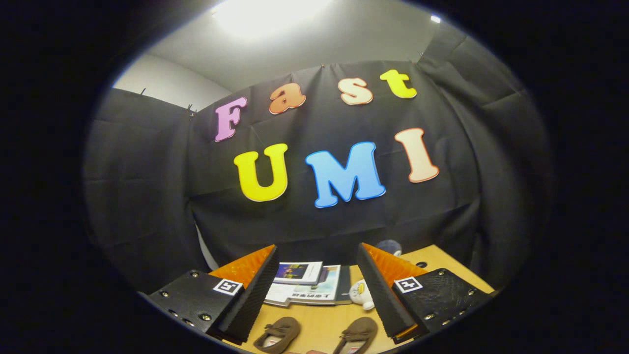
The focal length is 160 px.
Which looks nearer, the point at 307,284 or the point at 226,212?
the point at 307,284

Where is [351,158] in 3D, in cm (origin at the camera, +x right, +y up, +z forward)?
(15.2, 13.9, 75.3)

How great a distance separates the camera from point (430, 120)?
66.3 cm

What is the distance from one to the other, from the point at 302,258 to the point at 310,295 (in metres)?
0.377

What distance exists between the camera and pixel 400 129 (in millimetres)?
704

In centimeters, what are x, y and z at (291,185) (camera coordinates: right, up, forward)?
(-14.3, -1.3, 80.8)

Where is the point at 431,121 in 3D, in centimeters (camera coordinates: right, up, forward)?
(61.1, 39.0, 66.2)

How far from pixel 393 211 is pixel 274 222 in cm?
61.2

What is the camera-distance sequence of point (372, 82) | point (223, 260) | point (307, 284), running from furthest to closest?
1. point (223, 260)
2. point (372, 82)
3. point (307, 284)

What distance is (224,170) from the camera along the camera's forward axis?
89.0cm

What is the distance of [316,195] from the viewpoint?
2.571ft

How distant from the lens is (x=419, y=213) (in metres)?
0.676

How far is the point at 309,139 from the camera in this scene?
797mm

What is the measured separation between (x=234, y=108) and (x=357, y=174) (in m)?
0.991

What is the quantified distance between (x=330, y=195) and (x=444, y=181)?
1.993 feet

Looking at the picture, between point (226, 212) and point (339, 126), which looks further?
point (226, 212)

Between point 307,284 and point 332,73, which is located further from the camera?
point 332,73

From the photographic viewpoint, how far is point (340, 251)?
75.6cm

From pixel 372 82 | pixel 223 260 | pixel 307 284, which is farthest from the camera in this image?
pixel 223 260

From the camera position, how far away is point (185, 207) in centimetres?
85.7

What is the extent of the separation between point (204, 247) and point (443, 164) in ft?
5.478

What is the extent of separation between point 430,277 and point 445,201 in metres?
0.833

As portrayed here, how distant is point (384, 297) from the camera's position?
0.064m
